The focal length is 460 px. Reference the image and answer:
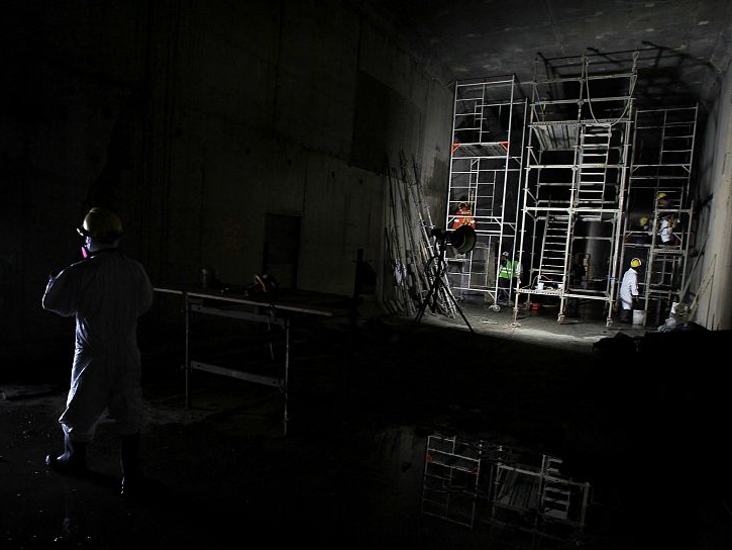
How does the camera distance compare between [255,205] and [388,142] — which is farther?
[388,142]

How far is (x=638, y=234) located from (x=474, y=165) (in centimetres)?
580

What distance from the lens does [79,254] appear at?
5558mm

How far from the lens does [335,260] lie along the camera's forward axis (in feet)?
33.8

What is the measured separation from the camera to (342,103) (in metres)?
10.1

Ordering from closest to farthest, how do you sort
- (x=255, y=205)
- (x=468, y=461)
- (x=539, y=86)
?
1. (x=468, y=461)
2. (x=255, y=205)
3. (x=539, y=86)

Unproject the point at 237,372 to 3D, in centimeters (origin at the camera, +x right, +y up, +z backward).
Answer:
(-119, -90, -425)

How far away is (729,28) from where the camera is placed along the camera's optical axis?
34.2 ft

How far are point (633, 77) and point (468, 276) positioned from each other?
281 inches

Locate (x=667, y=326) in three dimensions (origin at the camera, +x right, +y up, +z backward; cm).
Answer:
(623, -105, -980)

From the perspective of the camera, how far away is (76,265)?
2.96 m

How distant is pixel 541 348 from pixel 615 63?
890cm

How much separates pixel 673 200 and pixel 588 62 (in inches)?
210

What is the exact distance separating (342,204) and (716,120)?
1057cm

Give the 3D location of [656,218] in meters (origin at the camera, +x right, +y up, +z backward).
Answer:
(8.12, 1.57, -13.25)

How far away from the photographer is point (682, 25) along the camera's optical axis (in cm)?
1055

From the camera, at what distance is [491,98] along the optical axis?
51.9ft

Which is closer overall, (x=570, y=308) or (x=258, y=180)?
(x=258, y=180)

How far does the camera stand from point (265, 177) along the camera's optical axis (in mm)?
8181

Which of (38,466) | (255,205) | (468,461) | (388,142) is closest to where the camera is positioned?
(38,466)

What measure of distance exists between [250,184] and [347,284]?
368 cm

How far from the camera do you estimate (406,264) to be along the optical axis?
12.6 metres

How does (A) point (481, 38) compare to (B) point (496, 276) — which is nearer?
(A) point (481, 38)
